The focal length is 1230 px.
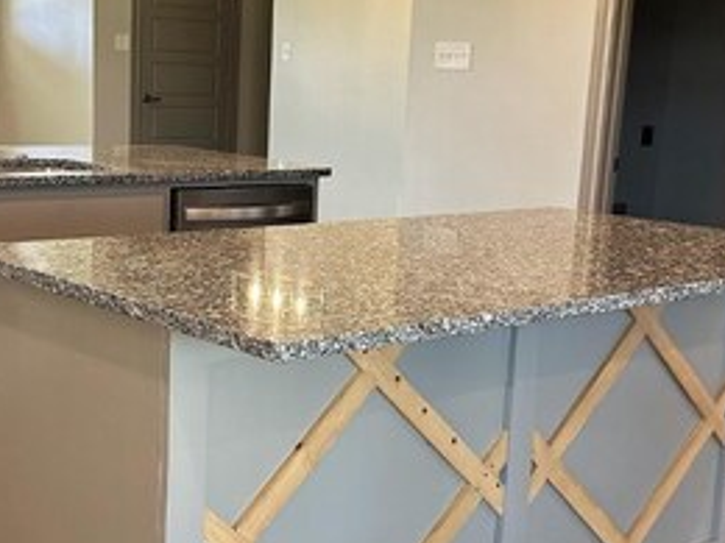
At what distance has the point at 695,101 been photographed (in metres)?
6.57

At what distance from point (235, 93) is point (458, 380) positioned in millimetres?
8075

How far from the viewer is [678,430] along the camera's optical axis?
2.94 meters

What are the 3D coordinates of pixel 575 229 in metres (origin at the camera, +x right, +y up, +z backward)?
(0.52, 0.10, -3.05)

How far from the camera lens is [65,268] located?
209 cm

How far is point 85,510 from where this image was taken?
2063mm

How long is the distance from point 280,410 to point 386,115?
593 centimetres

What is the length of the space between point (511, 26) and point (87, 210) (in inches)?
93.8

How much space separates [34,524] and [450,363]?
82cm

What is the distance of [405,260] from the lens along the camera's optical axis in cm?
242

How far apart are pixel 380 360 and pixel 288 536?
1.13 feet

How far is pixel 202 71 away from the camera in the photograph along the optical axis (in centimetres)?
986

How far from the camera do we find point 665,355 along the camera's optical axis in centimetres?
282

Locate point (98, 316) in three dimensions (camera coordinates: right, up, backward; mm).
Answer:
(-433, -74, -1990)

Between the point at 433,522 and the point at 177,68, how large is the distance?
25.5ft

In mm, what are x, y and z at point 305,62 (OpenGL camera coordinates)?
(-392, 1410, -8332)

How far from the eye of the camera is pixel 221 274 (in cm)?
212

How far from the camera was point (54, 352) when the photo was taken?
2.10 m
